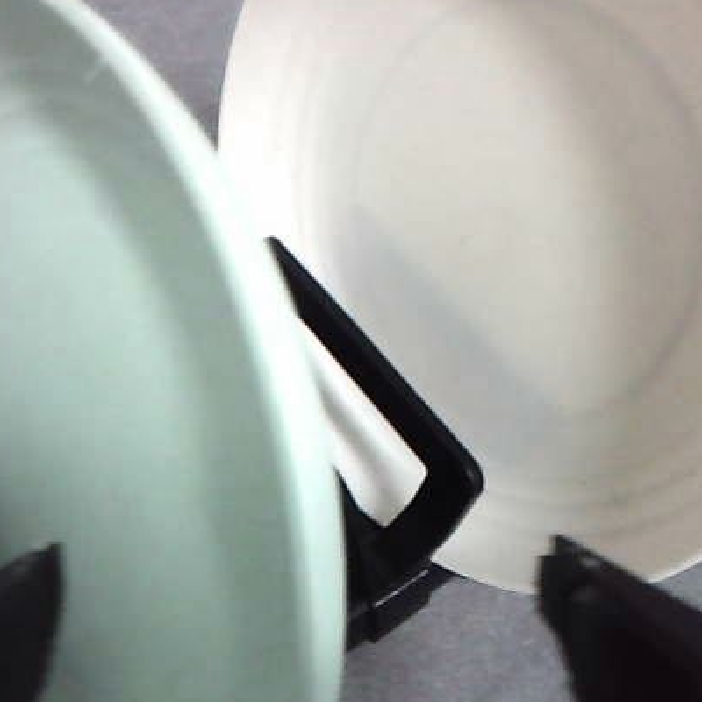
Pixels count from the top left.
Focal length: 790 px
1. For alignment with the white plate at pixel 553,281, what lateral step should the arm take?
6.8 centimetres to the right
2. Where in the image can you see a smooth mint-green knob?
I can't tell, because I don't see any smooth mint-green knob.
